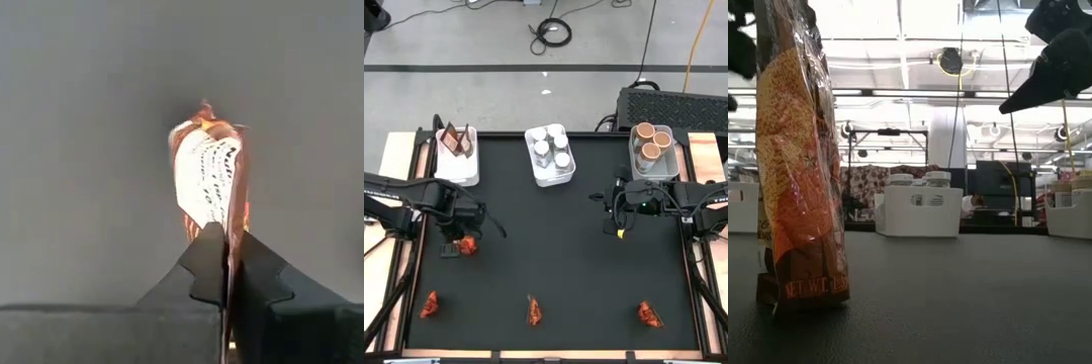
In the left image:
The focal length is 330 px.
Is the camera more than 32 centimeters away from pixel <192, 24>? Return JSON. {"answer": false}
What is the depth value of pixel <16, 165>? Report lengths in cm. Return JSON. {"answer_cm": 19}
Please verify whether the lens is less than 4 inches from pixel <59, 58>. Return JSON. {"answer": false}
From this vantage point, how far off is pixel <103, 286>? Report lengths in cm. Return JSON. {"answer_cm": 22}
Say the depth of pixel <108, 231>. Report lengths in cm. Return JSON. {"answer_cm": 21}
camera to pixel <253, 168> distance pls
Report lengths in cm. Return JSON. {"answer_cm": 21}
